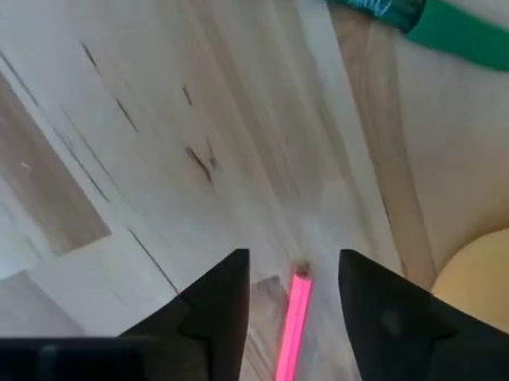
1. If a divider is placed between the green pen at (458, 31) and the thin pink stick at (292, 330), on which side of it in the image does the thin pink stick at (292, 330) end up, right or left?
Left.
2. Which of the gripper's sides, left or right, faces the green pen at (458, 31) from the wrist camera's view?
Right.
